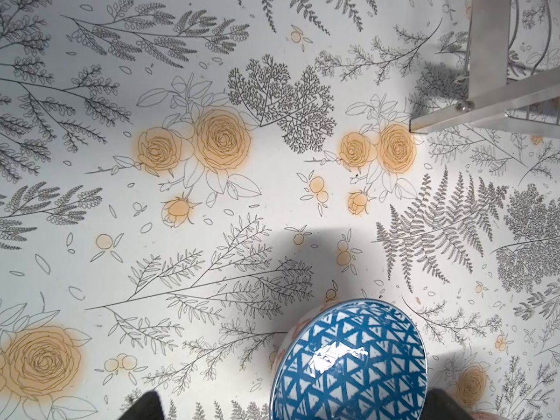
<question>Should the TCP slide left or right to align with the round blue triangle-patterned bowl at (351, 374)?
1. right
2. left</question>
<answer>1</answer>
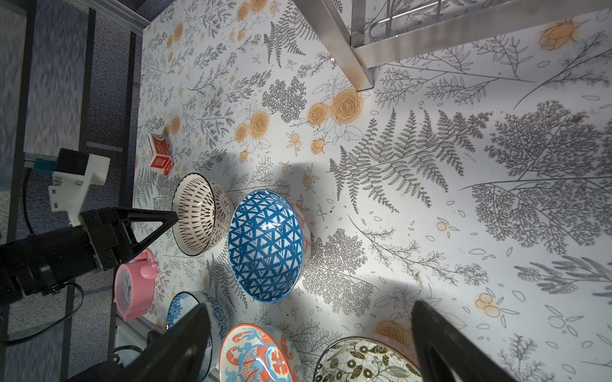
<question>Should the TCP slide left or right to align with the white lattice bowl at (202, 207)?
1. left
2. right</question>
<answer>1</answer>
